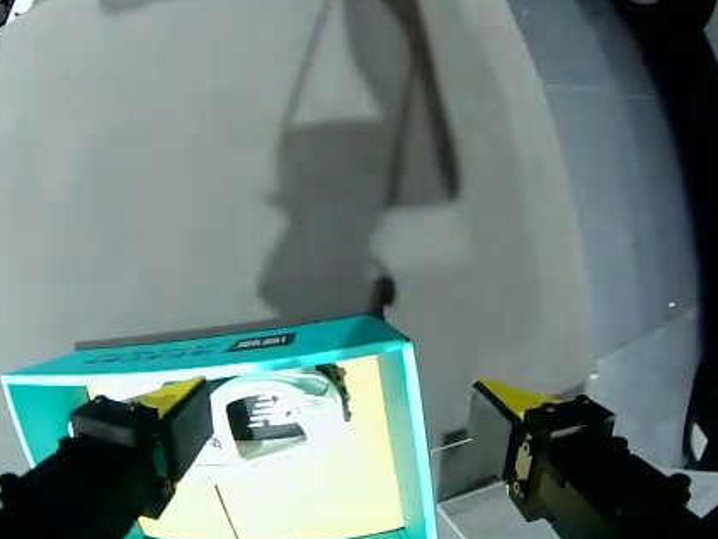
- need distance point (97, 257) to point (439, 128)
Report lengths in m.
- roughly 0.427 metres
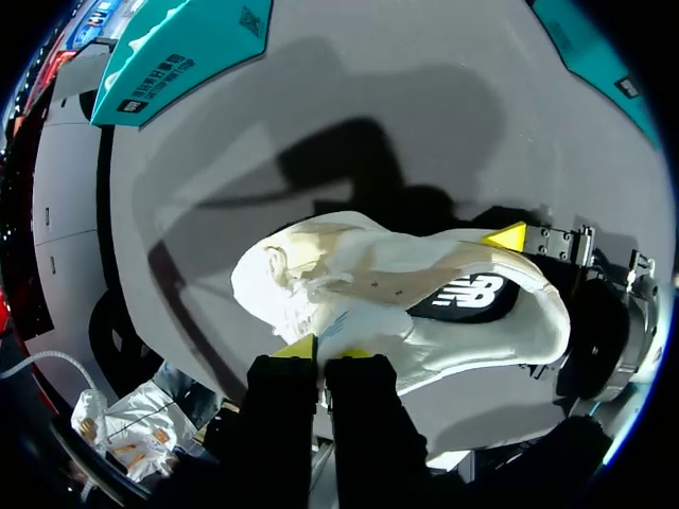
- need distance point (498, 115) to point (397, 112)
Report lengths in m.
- roughly 0.104 metres
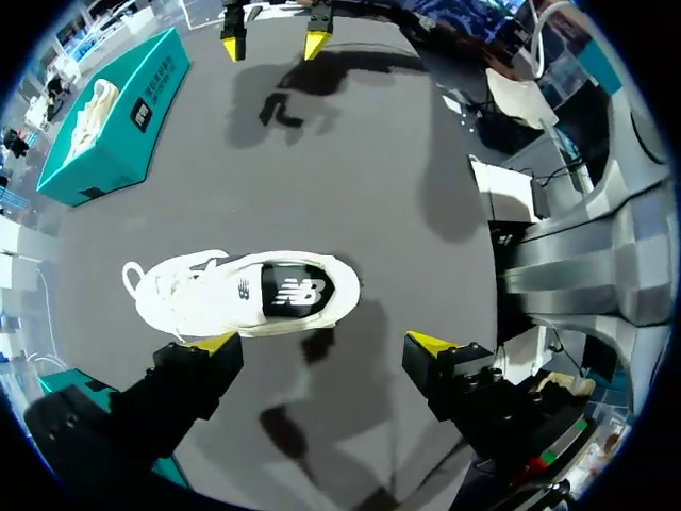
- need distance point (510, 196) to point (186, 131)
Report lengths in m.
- roughly 0.973 metres
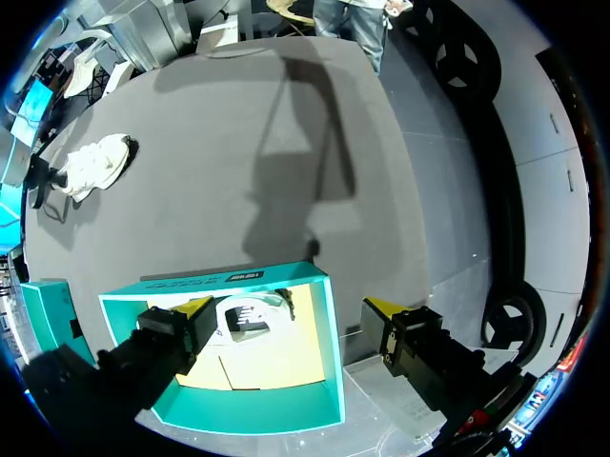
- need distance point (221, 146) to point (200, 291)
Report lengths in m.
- roughly 0.286 metres
